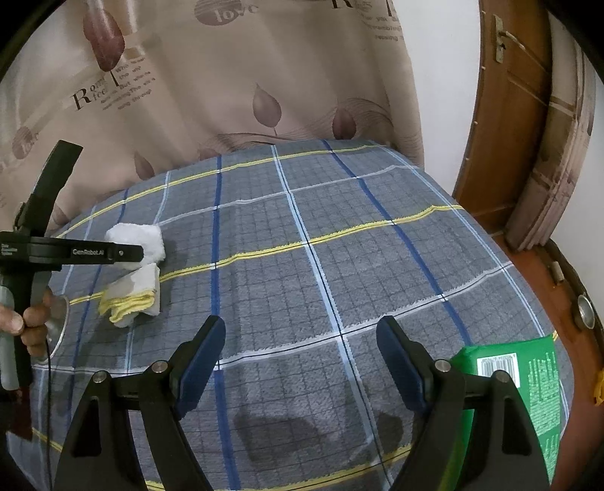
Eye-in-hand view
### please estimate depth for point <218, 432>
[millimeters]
Looks like 126 mm.

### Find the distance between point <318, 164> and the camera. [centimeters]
I'd estimate 37.1 cm.

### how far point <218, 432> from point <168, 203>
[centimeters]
They're about 34.4 cm apart.

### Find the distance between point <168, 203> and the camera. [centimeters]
I'd say 33.7 cm.

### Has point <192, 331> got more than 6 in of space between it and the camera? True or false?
true

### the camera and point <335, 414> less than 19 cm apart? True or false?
true

